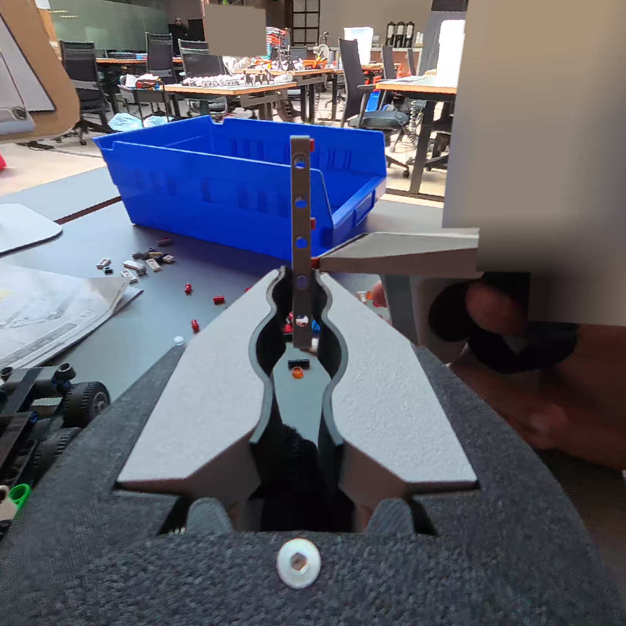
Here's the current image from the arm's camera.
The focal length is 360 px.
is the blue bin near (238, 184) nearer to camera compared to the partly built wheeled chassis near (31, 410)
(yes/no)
no
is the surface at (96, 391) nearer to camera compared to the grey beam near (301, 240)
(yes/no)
no
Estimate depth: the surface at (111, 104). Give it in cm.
Its depth is about 452.1 cm.
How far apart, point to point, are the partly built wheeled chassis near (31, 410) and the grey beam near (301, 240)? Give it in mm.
They're about 182 mm apart.
